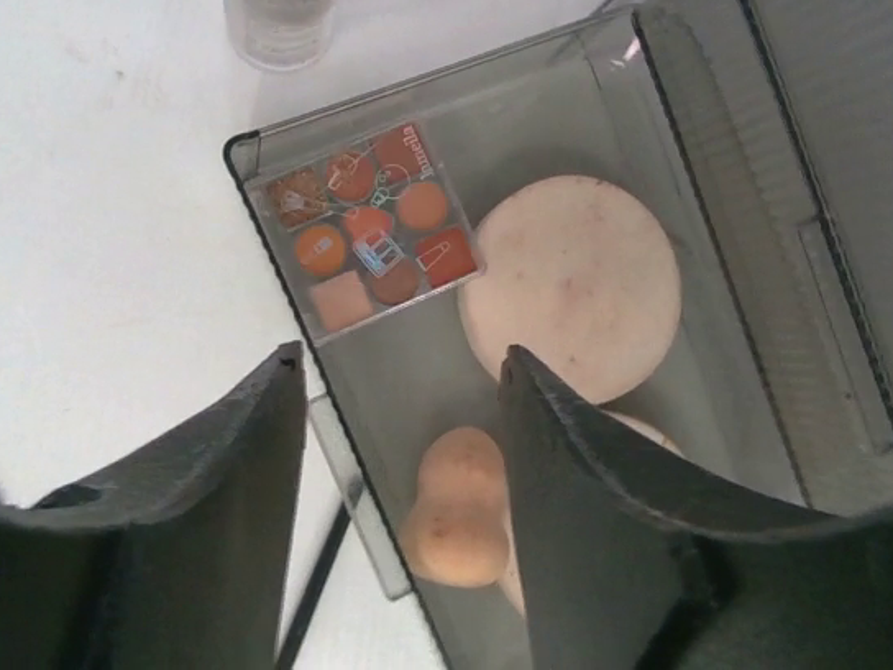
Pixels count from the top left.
For a 10 centimetres opening, is the small palette narrow enough? yes
